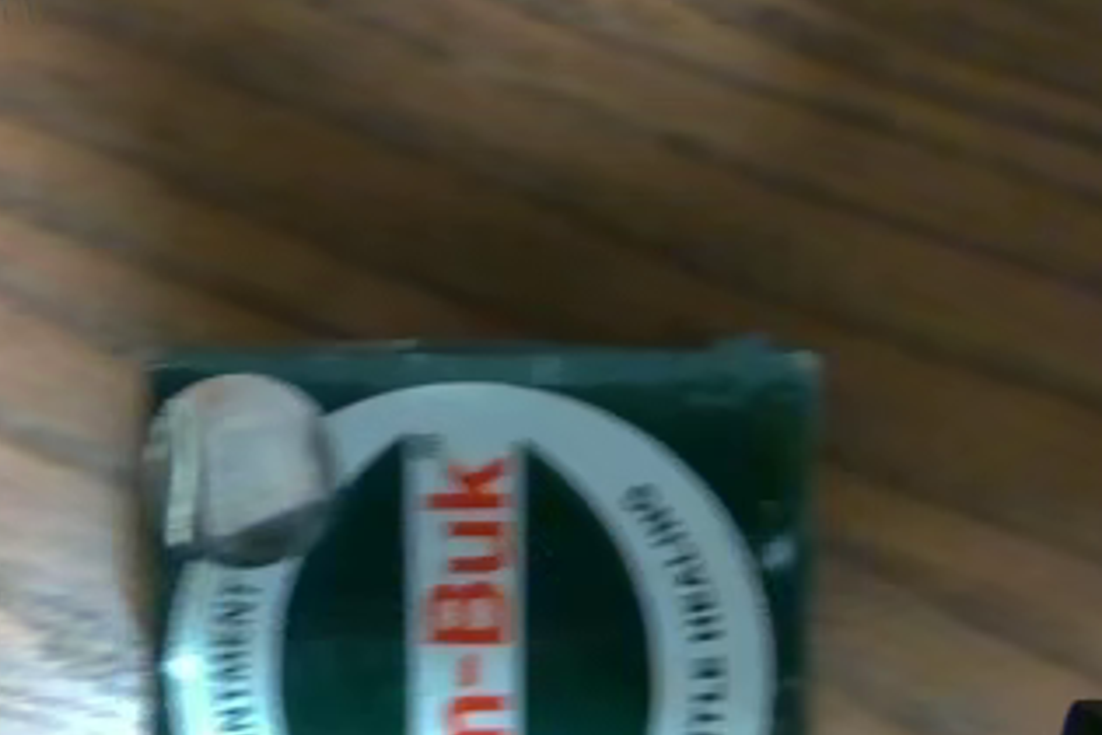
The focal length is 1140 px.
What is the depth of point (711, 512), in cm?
10.2
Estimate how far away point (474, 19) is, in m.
0.12
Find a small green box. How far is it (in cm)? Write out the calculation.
Location: (484, 533)
Edges: (161, 673), (797, 677)
Span in pixels = sqrt((797 - 161)^2 + (677 - 673)^2) = 636 px
True span: about 5.8 cm
Distance = focal length * true span / span in pixels = 1140 * 5.8 / 636 = 10.4 cm
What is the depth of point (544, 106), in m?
0.12
